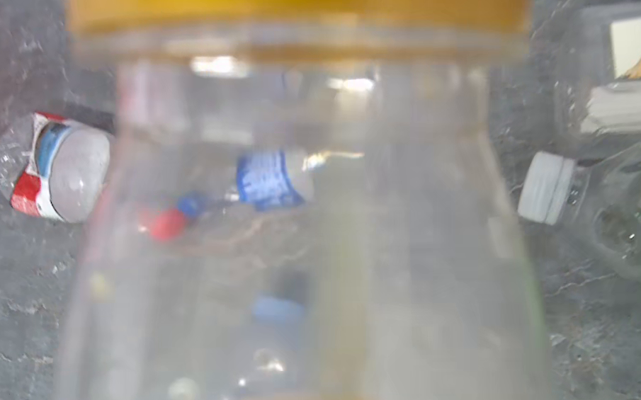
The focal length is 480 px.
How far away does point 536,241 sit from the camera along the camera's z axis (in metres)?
0.27

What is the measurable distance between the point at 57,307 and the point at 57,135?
0.13 metres

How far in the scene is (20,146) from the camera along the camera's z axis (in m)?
0.39

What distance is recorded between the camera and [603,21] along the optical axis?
22.2 centimetres

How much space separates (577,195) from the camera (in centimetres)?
22.8

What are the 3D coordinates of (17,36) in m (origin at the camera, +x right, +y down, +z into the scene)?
(-0.311, -0.156, 0.482)

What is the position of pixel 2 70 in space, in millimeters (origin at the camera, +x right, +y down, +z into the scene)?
(-325, -123, 479)

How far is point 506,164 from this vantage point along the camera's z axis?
28.6 cm

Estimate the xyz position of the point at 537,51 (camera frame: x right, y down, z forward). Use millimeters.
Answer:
(129, -83, 293)

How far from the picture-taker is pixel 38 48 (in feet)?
1.52

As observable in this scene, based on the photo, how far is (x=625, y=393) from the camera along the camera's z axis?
0.24 m

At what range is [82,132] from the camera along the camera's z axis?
0.36 metres

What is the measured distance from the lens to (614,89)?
0.21 metres
